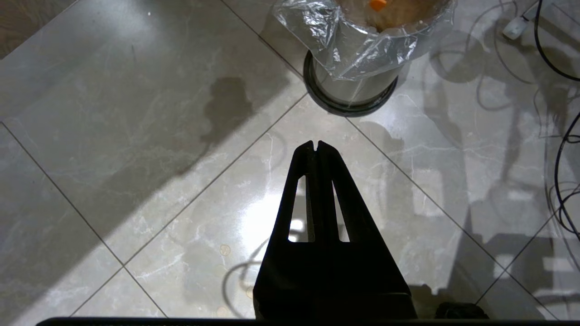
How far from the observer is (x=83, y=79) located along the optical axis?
0.729 metres

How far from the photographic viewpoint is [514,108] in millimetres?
717

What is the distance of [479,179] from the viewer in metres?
0.689

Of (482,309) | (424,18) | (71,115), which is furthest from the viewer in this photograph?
(71,115)

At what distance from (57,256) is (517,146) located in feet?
3.588

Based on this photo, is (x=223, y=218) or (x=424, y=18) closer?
(x=424, y=18)

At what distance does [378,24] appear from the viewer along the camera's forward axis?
64.6 centimetres

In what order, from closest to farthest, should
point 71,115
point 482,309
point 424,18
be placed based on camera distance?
point 424,18
point 482,309
point 71,115

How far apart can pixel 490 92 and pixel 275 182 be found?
0.576m

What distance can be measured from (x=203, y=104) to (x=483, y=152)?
682mm

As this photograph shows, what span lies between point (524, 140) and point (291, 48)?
1.999 ft

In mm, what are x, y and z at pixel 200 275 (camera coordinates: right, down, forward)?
(-200, 235, 656)

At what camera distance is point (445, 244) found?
2.185ft

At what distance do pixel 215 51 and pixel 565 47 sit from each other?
88.4cm

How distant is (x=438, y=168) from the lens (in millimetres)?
693

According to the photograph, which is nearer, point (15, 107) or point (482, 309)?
point (482, 309)

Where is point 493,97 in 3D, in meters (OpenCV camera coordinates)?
(0.501, -0.178, 0.722)

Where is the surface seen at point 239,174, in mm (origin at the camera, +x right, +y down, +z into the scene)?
(-117, 13, 692)

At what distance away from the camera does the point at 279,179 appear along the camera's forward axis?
0.690 meters

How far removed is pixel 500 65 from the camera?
2.414 ft

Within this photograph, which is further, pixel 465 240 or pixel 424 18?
pixel 465 240

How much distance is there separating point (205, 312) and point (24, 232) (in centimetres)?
45.1

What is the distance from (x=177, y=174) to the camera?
690 mm
